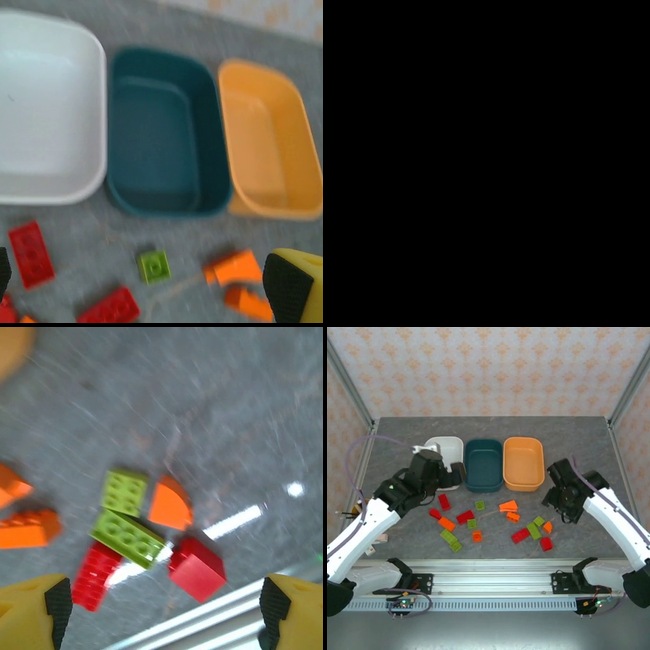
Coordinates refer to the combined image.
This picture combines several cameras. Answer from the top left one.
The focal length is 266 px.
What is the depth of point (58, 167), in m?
0.344
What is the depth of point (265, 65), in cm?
54.9
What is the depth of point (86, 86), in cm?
39.3
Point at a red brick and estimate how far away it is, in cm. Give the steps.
Location: (31, 252)
Edges: (21, 226), (40, 283)
Size in pixels = √((40 - 21)² + (283 - 226)²) = 60 px
Physical size ≈ 6.4 cm
Distance from the camera = focal length · physical size / size in pixels = 266 · 6.4 / 60 = 28.4 cm
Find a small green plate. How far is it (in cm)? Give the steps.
Location: (153, 266)
Edges: (150, 251), (156, 281)
Size in pixels = √((156 - 150)² + (281 - 251)²) = 31 px
Physical size ≈ 3.5 cm
Distance from the camera = focal length · physical size / size in pixels = 266 · 3.5 / 31 = 30.0 cm
